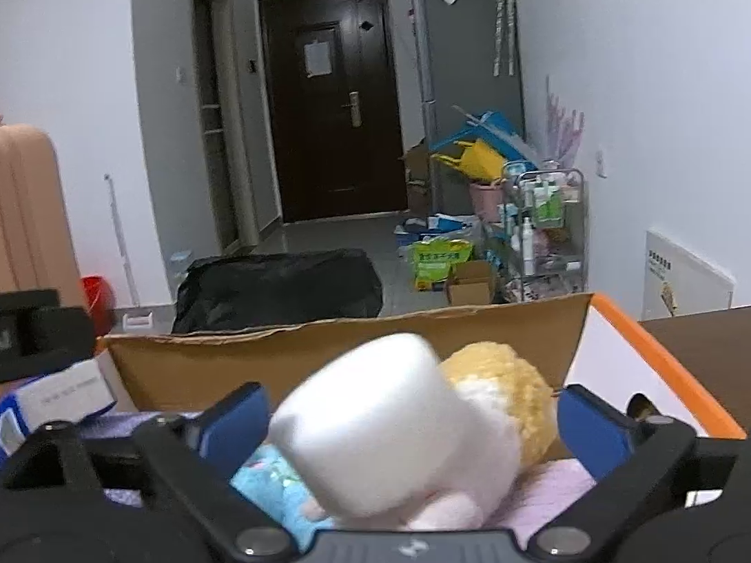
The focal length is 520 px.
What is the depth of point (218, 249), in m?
3.330
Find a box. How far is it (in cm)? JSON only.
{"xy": [469, 284], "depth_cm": 201.8}
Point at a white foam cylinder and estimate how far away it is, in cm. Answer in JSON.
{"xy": [373, 427], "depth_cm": 13.9}
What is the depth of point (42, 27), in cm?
204.1
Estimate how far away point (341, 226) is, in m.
4.471
